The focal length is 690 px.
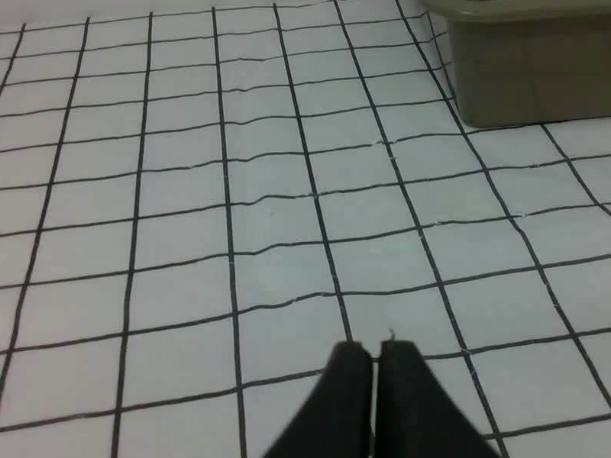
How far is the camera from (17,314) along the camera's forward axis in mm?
325

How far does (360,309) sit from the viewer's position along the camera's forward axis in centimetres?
31.2

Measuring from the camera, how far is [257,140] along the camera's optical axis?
1.372 feet

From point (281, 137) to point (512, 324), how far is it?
18.8cm

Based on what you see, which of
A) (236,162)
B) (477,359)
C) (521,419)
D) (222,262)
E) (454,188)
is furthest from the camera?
(236,162)

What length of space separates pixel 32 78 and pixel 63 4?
9.2 cm

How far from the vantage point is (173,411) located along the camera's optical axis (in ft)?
0.918

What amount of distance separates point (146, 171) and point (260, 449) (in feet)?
0.641

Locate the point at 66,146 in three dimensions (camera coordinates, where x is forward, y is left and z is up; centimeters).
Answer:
(42.5, 14.2, 5.0)

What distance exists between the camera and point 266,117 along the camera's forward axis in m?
0.438

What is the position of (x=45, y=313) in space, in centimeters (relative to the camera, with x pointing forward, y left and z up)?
(32.5, 11.7, -3.8)

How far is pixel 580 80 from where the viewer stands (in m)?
0.383

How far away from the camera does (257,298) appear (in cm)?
32.2

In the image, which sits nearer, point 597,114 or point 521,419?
point 521,419

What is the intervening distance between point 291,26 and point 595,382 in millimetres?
361

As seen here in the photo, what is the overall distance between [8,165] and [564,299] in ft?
1.032

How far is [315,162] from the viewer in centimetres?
39.9

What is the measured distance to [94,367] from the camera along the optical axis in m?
0.300

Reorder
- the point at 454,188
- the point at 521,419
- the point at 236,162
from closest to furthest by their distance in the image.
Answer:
1. the point at 521,419
2. the point at 454,188
3. the point at 236,162

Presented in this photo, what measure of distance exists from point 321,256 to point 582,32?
181 mm

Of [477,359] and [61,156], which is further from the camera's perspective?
[61,156]

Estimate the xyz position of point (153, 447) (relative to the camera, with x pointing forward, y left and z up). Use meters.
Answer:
(0.268, 0.057, -0.083)
